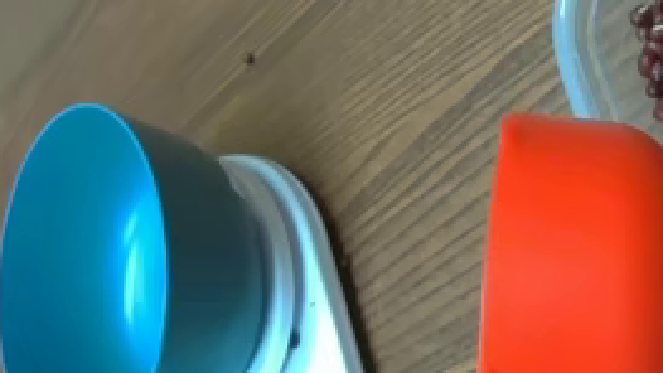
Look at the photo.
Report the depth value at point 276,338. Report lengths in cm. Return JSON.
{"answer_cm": 39.4}

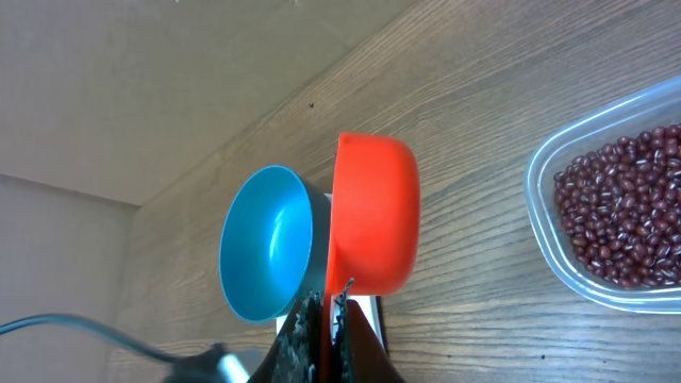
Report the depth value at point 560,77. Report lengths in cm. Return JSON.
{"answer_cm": 30.2}

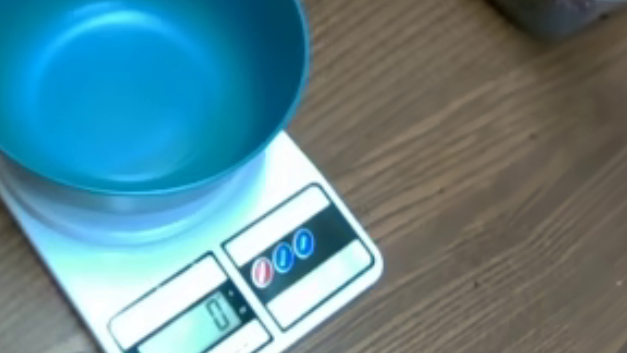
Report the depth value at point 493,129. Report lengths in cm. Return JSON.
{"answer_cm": 47.5}

